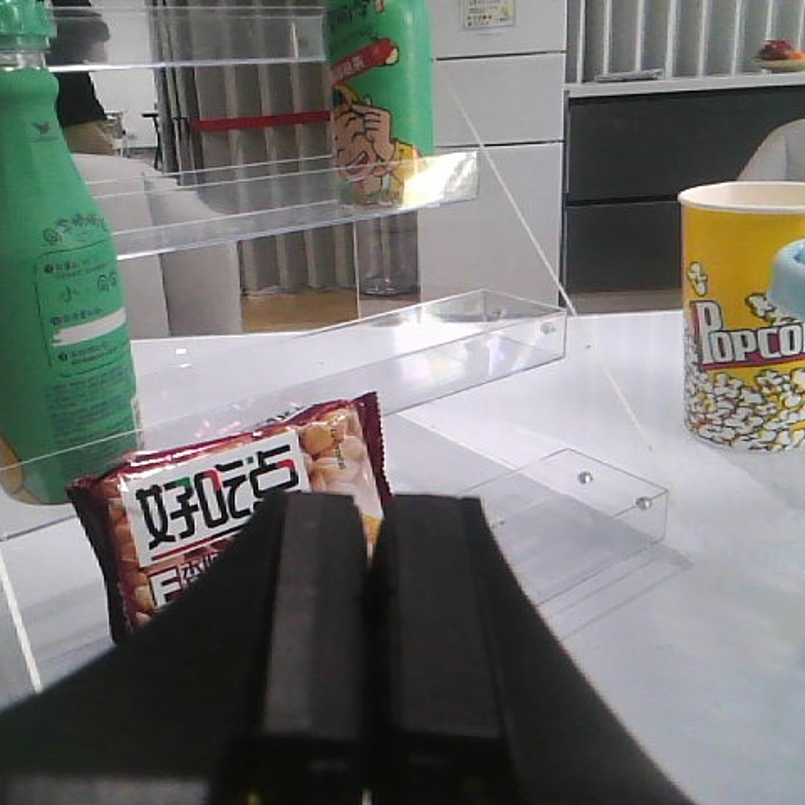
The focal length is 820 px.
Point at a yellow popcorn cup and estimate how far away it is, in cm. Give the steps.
Location: (757, 321)
Endpoints: (775, 181), (775, 451)
Size in pixels = 451 − 181 = 270 px
Real size ≈ 19.8 cm
Distance = focal length × real size / size in pixels = 820 × 19.8 / 270 = 60.1 cm
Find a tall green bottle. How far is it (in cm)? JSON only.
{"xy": [29, 270], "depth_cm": 32.8}
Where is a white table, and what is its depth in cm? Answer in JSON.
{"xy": [708, 656], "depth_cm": 39.5}
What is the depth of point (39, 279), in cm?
33.0
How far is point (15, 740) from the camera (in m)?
0.060
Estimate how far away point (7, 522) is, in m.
0.345
